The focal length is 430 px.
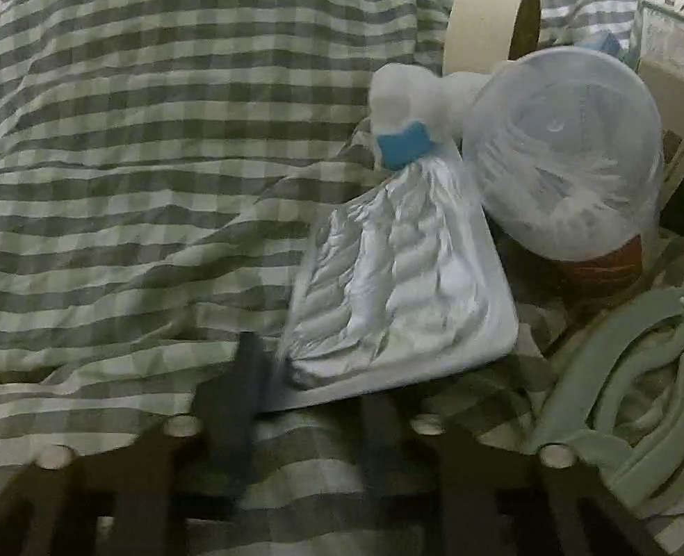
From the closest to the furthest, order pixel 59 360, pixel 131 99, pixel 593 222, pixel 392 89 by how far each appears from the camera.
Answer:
1. pixel 593 222
2. pixel 59 360
3. pixel 392 89
4. pixel 131 99

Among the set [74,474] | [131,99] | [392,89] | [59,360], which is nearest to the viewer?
[74,474]

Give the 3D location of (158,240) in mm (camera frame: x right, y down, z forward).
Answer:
(-70, -13, 153)

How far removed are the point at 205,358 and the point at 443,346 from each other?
70 mm

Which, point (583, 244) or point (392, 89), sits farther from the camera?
point (392, 89)

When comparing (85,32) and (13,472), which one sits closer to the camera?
(13,472)

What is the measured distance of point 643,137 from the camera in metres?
0.09

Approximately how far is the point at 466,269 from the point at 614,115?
0.191ft

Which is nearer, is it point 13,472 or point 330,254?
point 13,472

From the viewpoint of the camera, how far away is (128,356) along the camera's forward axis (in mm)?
121

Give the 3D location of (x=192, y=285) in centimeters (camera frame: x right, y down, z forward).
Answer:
(-5.2, 0.3, 14.5)

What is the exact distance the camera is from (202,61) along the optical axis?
175 mm

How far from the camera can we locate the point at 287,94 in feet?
0.60

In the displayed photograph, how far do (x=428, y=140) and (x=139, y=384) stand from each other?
4.90 inches

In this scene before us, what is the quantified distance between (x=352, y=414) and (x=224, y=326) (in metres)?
0.06

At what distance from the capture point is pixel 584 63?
8.9 cm

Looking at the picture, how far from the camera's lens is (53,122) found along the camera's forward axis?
16.5cm

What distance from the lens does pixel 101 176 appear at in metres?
0.16

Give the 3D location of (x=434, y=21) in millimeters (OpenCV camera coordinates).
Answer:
(57, -147, 214)

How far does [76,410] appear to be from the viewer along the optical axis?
97 millimetres

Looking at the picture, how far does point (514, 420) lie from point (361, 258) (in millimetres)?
63

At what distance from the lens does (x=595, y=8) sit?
0.22 m

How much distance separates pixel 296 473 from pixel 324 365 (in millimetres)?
29
